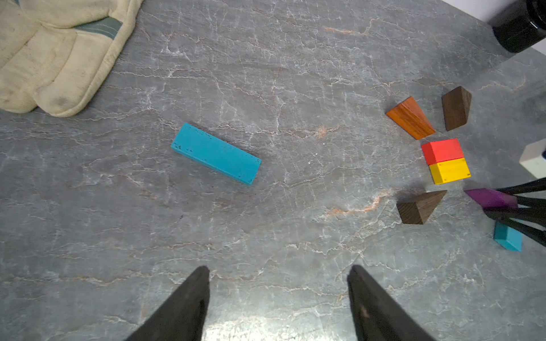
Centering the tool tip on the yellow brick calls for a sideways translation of 25.6cm to the right.
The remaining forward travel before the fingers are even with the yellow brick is 18.6cm.
